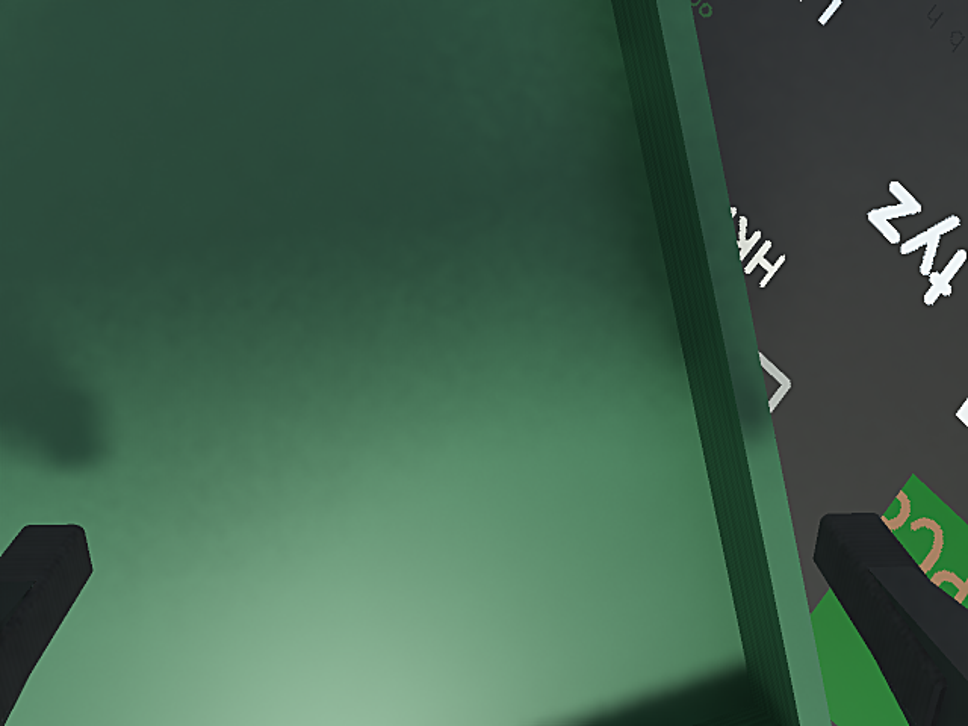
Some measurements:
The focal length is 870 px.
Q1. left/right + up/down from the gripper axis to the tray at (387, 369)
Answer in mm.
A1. left: 12 millimeters; up: 12 millimeters

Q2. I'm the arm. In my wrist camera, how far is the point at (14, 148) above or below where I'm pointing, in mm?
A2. up: 52 millimeters

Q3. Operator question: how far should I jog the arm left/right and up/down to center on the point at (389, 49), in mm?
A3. left: 11 millimeters; up: 66 millimeters

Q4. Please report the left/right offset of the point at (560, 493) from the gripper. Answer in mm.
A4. right: 20 millimeters

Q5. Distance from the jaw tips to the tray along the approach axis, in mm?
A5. approx. 38 millimeters

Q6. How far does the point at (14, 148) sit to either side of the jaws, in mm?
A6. left: 73 millimeters

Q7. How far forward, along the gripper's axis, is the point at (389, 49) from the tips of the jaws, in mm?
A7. approx. 59 millimeters

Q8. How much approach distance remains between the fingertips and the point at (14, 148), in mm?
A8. approx. 40 millimeters

